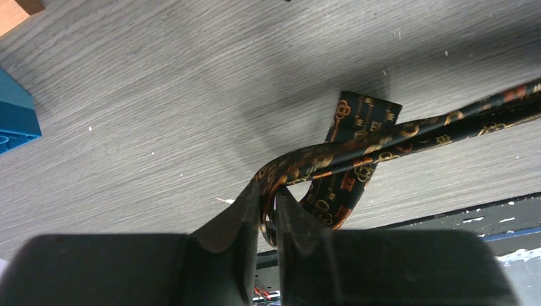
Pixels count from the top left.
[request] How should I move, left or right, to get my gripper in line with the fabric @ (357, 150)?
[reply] Right.
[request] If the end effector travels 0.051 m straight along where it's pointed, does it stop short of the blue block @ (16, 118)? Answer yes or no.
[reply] No.
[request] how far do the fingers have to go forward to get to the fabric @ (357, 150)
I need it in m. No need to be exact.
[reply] 0.01 m.
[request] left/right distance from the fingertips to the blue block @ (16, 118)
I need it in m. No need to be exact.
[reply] Left 0.15 m.
